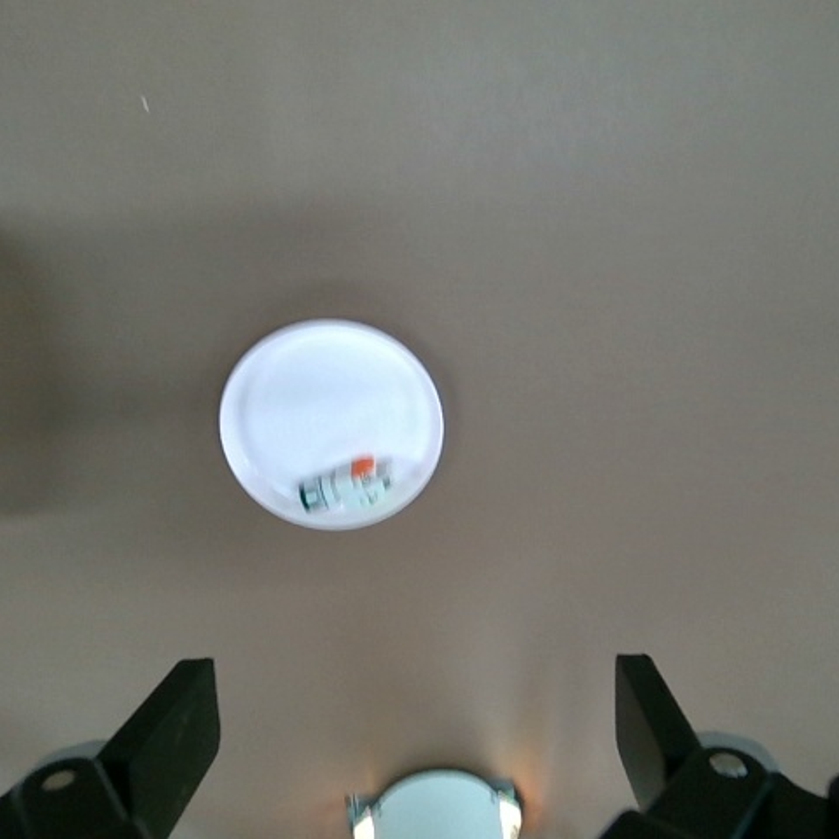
The Euclidean distance from the gripper fingertips to the plate at pixel x=331, y=409 is 42.5 centimetres.
